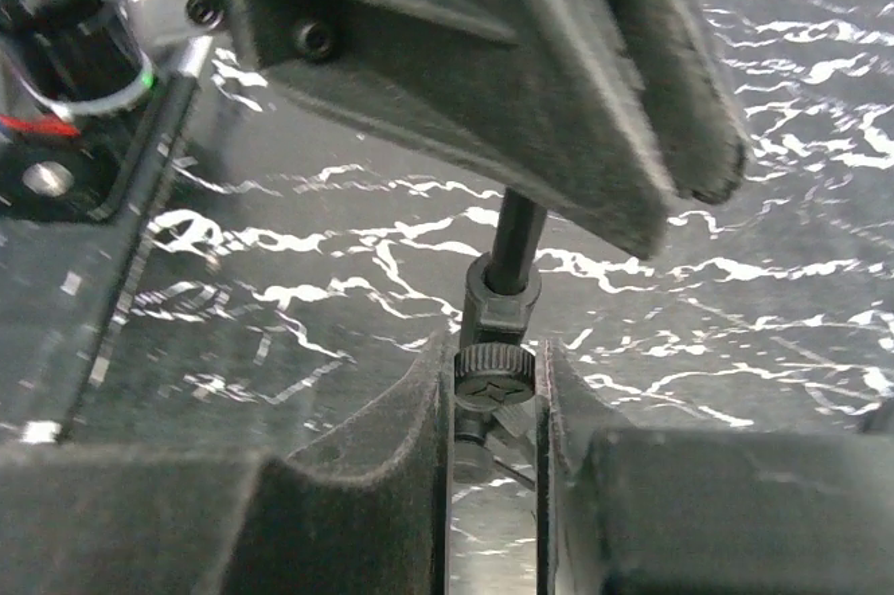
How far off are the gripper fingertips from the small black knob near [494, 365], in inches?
Approximately 0.4 inches.
